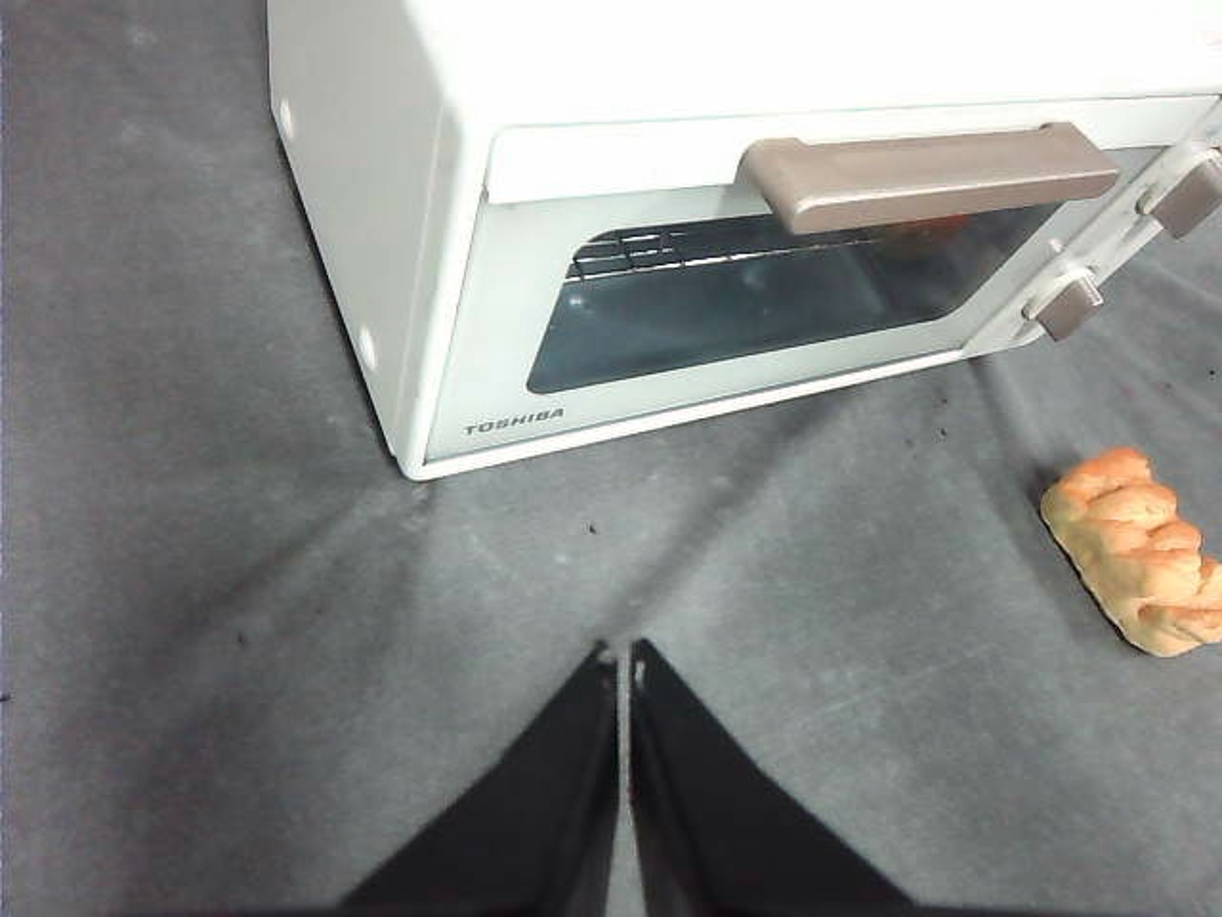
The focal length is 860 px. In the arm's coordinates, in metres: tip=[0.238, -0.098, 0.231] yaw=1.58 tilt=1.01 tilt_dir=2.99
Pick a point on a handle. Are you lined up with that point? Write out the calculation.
Handle: at (867, 182)
Spot straight below the gripper: (472, 888)
Gap right in the image ≈ 0.072 m
Gap up in the image ≈ 0.147 m
Image right, in the arm's axes = (cos(yaw), sin(yaw)) = (cos(1.58), sin(1.58)) = (-0.009, 1.000)
Image up, in the arm's axes = (-sin(yaw), cos(yaw)) = (-1.000, -0.009)
Move = gap right · image right + gap up · image up = 0.072 · (-0.009, 1.000) + 0.147 · (-1.000, -0.009) = (-0.148, 0.071) m
New position = tip + move = (0.238, -0.098) + (-0.148, 0.071) = (0.090, -0.027) m
Distance to move = √((-0.148)² + 0.071²) = 0.164 m
Lined up (within 0.02 m)? 0.164 ≥ 0.02, so no
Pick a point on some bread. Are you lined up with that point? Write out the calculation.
Bread: at (1110, 514)
Spot straight below the gripper: (472, 888)
Gap right in the image ≈ 0.295 m
Gap up in the image ≈ 0.175 m
Image right, in the arm's axes = (cos(yaw), sin(yaw)) = (cos(1.58), sin(1.58)) = (-0.009, 1.000)
Image up, in the arm's axes = (-sin(yaw), cos(yaw)) = (-1.000, -0.009)
Move = gap right · image right + gap up · image up = 0.295 · (-0.009, 1.000) + 0.175 · (-1.000, -0.009) = (-0.178, 0.293) m
New position = tip + move = (0.238, -0.098) + (-0.178, 0.293) = (0.060, 0.195) m
Distance to move = √((-0.178)² + 0.293²) = 0.343 m
Lined up (within 0.02 m)? 0.343 ≥ 0.02, so no
